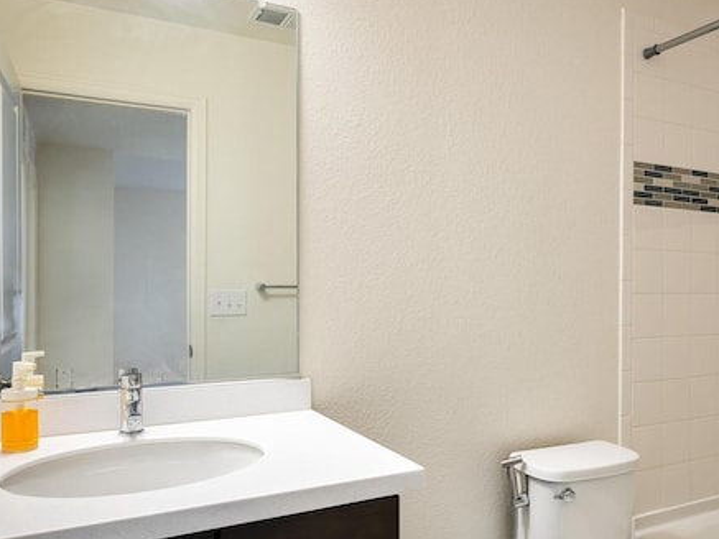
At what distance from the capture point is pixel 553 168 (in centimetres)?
190

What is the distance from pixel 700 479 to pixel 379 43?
1.85m

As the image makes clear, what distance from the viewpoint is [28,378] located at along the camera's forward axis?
46.7 inches

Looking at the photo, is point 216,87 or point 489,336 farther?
point 489,336

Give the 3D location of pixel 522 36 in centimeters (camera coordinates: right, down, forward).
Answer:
(49, -69, 185)

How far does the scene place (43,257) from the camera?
52.4 inches

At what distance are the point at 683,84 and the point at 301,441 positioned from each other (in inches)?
72.9

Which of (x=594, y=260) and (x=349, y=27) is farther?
(x=594, y=260)

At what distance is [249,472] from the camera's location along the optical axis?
1018mm

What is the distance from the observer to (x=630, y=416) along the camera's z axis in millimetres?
2013

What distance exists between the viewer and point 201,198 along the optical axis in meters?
1.48

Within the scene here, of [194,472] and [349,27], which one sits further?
[349,27]

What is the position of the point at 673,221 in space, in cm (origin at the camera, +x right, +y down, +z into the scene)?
(110, -17, 212)

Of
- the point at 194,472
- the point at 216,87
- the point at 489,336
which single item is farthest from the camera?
the point at 489,336

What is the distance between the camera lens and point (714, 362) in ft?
7.18

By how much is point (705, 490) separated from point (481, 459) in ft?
3.33

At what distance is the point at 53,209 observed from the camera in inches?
52.8

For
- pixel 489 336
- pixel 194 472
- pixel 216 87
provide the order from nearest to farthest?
1. pixel 194 472
2. pixel 216 87
3. pixel 489 336

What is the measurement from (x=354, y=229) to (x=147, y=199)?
1.64 ft

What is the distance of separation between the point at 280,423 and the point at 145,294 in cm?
41

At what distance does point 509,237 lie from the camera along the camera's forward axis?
182 centimetres

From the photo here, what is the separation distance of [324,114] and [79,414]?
2.91ft

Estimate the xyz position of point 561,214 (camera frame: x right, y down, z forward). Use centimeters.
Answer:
(63, -17, 191)
